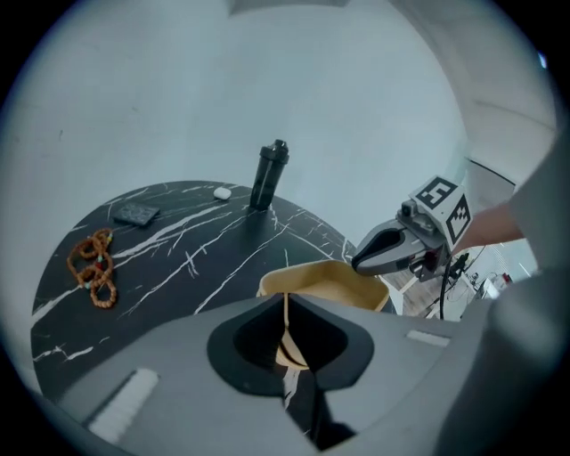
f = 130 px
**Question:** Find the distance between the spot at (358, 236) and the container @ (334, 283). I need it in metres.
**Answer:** Around 1.179 m.

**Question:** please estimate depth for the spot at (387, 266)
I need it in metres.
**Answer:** Roughly 0.154 m from the viewpoint.

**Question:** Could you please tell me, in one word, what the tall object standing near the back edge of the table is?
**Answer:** Bottle

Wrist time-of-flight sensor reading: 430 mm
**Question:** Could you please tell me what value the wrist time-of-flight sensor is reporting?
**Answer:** 430 mm

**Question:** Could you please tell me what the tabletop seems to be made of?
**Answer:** It seems to be made of black marble or a marble-look material with white veins.

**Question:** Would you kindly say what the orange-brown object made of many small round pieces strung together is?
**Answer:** It is a string of beads.

